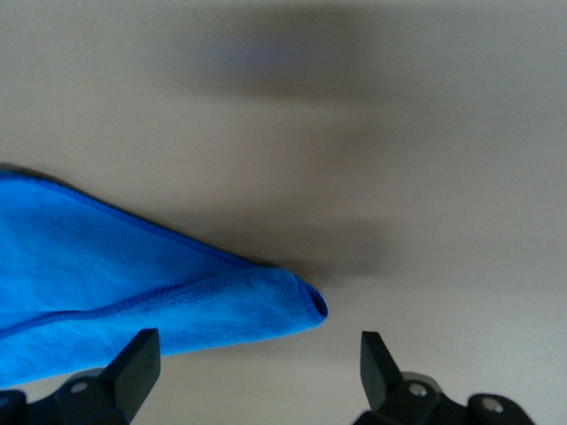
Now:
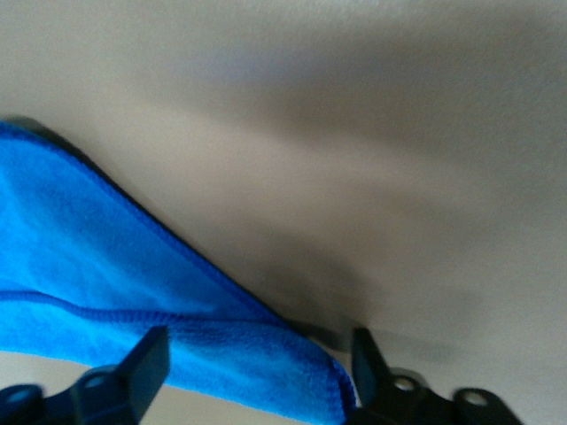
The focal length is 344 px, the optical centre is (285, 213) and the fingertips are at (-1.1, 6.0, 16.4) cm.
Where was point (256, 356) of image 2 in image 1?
[243, 293]
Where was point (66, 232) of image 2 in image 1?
[63, 247]
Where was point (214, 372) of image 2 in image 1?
[215, 323]
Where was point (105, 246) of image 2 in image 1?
[100, 248]
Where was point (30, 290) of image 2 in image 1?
[37, 315]
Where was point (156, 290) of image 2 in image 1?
[151, 270]
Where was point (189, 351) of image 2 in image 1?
[191, 308]
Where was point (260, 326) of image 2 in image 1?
[240, 270]
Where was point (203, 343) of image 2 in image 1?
[200, 297]
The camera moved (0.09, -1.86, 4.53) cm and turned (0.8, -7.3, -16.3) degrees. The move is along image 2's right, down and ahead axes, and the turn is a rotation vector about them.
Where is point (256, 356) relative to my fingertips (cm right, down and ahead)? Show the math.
Match in image 1: (243, 293)
Lens distortion: small
With the camera's turn undone = (243, 293) rotated by (-0.8, 7.3, 16.3) degrees = (265, 288)
Parallax in y = 288 - 356 = -68 px
Pixels from centre = 288 - 213 = 75 px
Depth = (focal length * move down - pixels from centre * move ahead) / parallax = (344 * (-1.86) - 75 * 4.53) / (-68) = (-639.84 - 339.75) / (-68) = -979.59 / (-68) = 14.4 cm
Right of the camera = (x - centre x) * depth / focal length = (256 - 285) * 14.4 / 344 = -1.2 cm
Down from the camera = (y - centre y) * depth / focal length = (356 - 213) * 14.4 / 344 = 6.0 cm
From the fingertips = (right, down, depth) - fingertips = (-1.2, 6.0, 14.4) - (-1.1, 6.0, 16.4) = (-0.1, 0.0, -2.0) cm
Would the fingertips close on that exact spot? yes
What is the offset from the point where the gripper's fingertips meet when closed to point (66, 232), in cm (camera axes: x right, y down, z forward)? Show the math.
Match in image 1: (63, 247)
Lens distortion: small
With the camera's turn undone = (63, 247) rotated by (-0.8, 7.3, 16.3) degrees = (119, 196)
Parallax in x = 119 - 66 = 53 px
Pixels from centre = 119 - 285 = -166 px
Depth = (focal length * move right - pixels from centre * move ahead) / parallax = (344 * 0.09 - (-166) * 4.53) / 53 = (30.96 - (-751.98)) / 53 = 782.94 / 53 = 14.8 cm
Right of the camera ≈ -9.6 cm
Down from the camera ≈ 0.8 cm
From the fingertips = (right, down, depth) - fingertips = (-9.6, 0.8, 14.8) - (-1.1, 6.0, 16.4) = (-8.5, -5.2, -1.6) cm
Would the fingertips close on that exact spot? no
